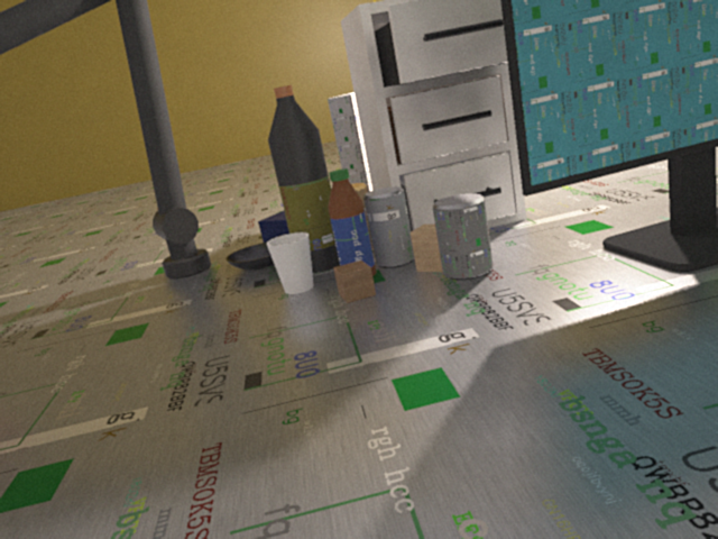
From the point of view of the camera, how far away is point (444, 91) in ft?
3.23

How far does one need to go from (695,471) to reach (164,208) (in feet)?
3.24

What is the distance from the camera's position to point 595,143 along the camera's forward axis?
0.73 meters

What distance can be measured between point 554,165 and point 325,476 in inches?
18.34

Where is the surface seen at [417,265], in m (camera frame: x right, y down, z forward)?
(0.091, -0.006, 0.913)

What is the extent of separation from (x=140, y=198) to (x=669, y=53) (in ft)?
7.81

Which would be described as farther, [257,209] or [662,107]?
[257,209]

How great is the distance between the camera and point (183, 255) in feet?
3.82

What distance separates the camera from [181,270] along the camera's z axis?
1153mm

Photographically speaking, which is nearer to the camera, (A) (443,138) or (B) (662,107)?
(B) (662,107)

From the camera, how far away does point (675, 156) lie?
76.1cm

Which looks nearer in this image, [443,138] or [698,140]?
[698,140]

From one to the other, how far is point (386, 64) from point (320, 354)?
51.6 cm

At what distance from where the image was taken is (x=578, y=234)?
3.083ft

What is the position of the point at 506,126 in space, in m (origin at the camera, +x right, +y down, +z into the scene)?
(0.259, -0.251, 1.034)

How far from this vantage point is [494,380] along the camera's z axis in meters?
0.56

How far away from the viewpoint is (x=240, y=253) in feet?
3.84
